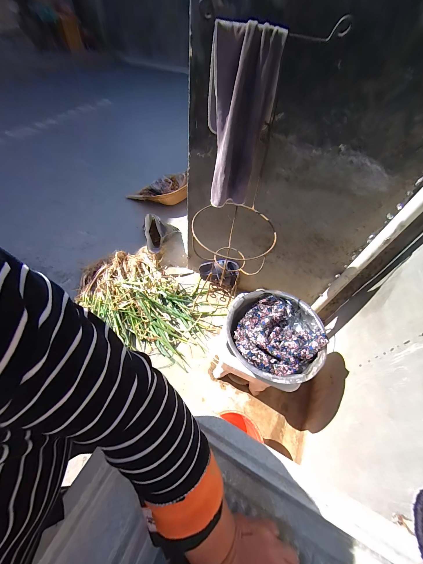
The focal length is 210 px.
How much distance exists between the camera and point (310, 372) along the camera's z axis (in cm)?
71.4

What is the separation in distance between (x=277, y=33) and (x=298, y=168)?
1.356ft

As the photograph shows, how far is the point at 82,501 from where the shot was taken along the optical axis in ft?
0.89

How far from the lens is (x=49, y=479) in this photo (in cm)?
18.5

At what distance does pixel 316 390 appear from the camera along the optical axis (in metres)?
1.06

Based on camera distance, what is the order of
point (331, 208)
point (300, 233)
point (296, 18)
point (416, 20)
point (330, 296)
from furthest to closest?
point (330, 296) > point (300, 233) > point (331, 208) > point (296, 18) > point (416, 20)

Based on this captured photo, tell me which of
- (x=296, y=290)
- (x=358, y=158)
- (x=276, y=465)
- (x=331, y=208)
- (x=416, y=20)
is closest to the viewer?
(x=276, y=465)

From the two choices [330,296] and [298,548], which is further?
[330,296]

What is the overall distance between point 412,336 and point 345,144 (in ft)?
2.12

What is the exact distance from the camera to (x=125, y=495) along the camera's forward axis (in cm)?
29.4

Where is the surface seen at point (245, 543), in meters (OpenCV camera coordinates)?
(0.039, 0.302, 0.248)

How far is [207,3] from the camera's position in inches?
21.44

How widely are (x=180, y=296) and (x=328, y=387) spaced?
0.92 metres

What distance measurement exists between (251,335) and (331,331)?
2.227 feet

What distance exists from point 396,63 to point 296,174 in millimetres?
369

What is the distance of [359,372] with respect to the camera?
31.52 inches

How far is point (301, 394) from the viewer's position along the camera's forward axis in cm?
111.1

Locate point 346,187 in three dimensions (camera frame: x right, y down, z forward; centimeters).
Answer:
(50.6, -35.3, 80.5)

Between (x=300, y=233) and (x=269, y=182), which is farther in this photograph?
(x=300, y=233)

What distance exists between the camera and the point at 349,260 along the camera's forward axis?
3.301 feet

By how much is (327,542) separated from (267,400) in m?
0.83

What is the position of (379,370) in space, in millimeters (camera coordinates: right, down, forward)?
(546, 286, 697)

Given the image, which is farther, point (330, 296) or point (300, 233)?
point (330, 296)
